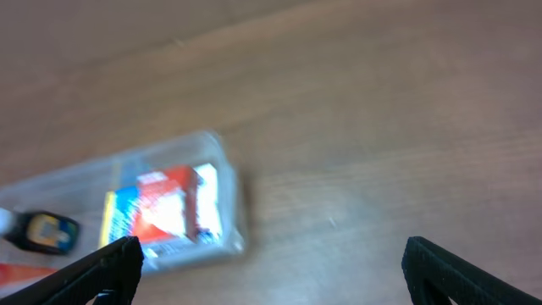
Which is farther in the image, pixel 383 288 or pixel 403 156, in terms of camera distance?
pixel 403 156

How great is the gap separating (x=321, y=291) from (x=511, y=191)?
0.789ft

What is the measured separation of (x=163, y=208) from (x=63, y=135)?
1.210ft

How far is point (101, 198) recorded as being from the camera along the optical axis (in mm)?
415

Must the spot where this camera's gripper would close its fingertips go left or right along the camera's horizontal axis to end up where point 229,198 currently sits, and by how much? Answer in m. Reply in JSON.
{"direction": "left", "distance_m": 0.044}

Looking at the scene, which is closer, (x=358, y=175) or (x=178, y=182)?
(x=178, y=182)

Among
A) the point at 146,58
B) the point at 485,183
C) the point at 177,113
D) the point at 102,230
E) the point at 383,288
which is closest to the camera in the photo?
the point at 383,288

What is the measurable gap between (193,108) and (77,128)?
247 millimetres

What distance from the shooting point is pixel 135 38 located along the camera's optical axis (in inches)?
23.31

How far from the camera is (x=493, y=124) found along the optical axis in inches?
13.66

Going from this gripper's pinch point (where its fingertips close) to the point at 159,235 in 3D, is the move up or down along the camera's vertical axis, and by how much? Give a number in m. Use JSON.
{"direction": "down", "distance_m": 0.057}

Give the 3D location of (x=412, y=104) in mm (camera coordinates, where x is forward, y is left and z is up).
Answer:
(388, -205, 66)

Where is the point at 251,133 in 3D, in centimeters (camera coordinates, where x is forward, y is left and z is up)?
(42.9, 2.7, 2.8)

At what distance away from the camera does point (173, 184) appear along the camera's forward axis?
0.32 metres

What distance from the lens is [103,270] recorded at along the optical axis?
7.6 centimetres

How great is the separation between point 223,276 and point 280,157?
173 millimetres

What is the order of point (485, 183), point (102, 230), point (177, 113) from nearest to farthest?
point (485, 183)
point (102, 230)
point (177, 113)

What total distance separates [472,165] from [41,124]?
0.76m

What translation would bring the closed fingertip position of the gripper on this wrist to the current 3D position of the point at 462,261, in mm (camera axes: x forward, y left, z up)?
(-23, -51, 6)

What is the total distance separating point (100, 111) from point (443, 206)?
0.60 m

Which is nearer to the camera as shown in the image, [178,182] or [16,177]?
[178,182]

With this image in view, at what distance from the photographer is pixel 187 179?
328 millimetres

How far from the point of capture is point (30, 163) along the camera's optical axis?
0.51 meters

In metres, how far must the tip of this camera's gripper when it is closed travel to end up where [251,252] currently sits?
0.26

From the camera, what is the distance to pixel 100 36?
57.8cm

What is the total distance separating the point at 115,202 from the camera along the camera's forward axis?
0.38 m

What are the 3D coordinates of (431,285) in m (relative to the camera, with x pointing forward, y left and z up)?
(0.078, -0.047, -0.039)
